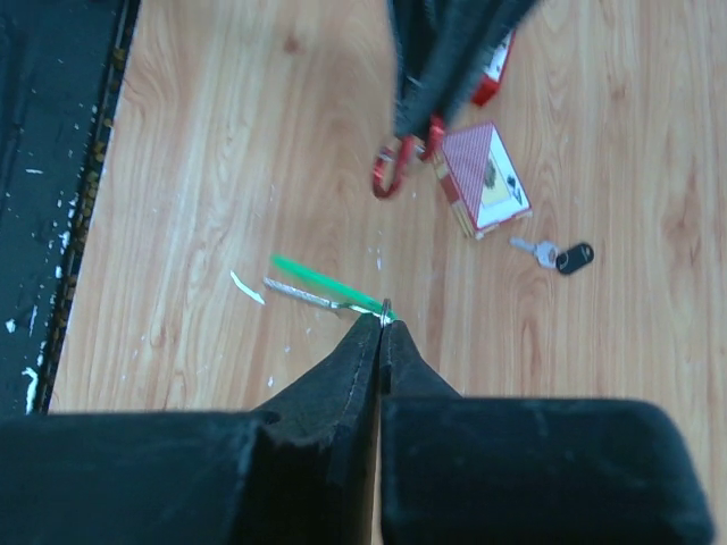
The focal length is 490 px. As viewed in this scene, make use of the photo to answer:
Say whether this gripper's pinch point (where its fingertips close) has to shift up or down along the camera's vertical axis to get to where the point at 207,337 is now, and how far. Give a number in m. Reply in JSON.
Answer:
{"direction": "down", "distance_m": 0.030}

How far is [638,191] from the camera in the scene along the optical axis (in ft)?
1.628

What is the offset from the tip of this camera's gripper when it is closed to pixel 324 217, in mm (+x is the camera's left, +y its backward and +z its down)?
(37, -249, -62)

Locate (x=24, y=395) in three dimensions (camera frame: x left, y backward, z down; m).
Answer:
(0.216, -0.328, 0.079)

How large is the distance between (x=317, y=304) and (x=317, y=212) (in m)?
0.074

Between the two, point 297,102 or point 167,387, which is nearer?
point 167,387

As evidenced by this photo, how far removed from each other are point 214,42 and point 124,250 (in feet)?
0.591

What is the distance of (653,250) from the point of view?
48.9cm

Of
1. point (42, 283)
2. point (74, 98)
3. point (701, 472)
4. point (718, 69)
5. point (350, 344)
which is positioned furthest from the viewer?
point (718, 69)

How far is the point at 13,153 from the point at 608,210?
506mm

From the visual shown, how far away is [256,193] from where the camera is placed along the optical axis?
38.7 centimetres

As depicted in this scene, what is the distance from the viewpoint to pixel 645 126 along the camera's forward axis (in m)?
0.513

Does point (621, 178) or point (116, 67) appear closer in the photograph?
point (116, 67)

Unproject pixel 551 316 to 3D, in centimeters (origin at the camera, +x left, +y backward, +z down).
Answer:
(-17.6, -44.2, 4.1)

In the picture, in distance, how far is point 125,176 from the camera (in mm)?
364

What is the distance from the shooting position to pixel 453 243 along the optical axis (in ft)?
1.398

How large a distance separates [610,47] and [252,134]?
1.339 ft

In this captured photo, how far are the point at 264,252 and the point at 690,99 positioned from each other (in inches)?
20.56

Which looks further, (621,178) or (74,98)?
(621,178)

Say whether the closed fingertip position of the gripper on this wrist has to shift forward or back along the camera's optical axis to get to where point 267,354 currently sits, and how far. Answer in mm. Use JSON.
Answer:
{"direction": "forward", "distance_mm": 221}

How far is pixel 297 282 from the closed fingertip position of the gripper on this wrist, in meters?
0.242

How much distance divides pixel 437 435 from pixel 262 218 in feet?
1.197

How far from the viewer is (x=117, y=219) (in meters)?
0.358

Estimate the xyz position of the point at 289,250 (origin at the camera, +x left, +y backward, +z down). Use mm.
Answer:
(57, -387, -17)

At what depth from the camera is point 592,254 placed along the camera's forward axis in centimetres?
46.3

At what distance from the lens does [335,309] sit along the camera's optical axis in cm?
38.9

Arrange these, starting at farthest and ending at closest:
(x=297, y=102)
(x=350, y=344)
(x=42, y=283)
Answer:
1. (x=297, y=102)
2. (x=42, y=283)
3. (x=350, y=344)
